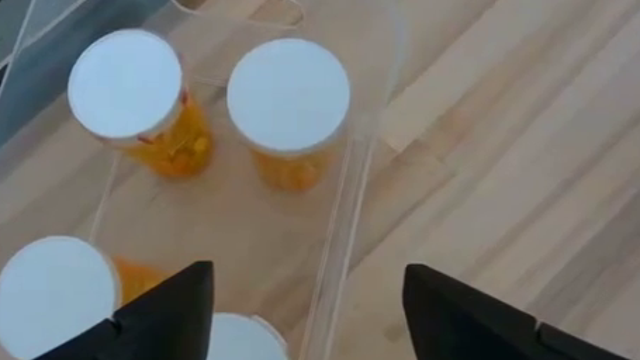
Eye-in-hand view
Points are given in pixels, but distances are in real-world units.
distance between the spot at (500, 227) and the spot at (224, 130) - 6 in.
the spot at (103, 331) to the spot at (241, 161) dist - 7 in.
the spot at (583, 227) minus the spot at (103, 331) depth - 6 in.
the spot at (159, 241) depth - 9 in.
the spot at (241, 161) distance to camera - 9 in.
